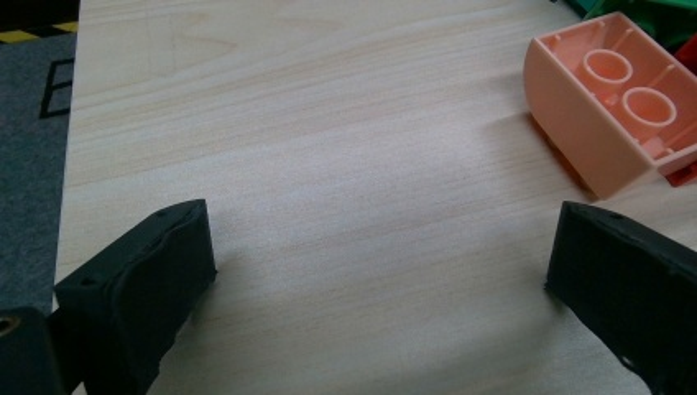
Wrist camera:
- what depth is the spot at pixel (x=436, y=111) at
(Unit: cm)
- 12 cm
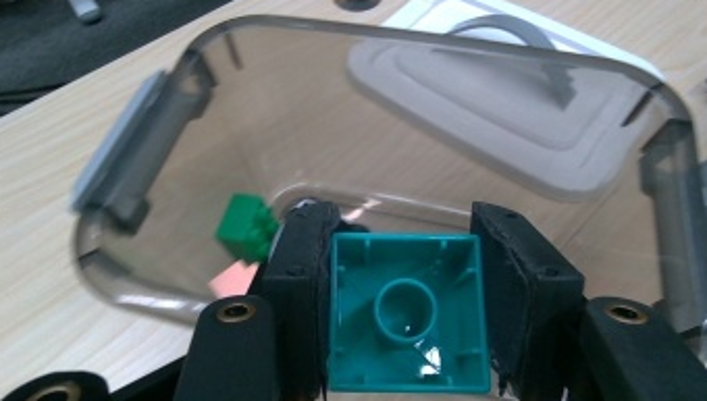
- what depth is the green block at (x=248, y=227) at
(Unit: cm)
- 27 cm
